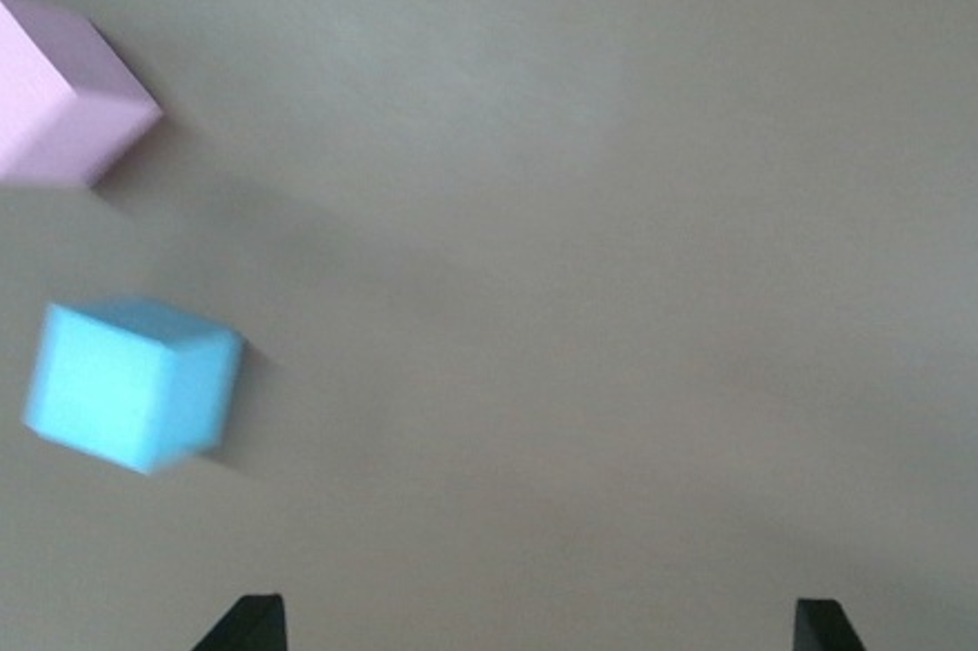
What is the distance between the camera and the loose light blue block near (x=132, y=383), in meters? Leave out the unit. 0.389
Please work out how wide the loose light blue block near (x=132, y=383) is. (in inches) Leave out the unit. 3.6
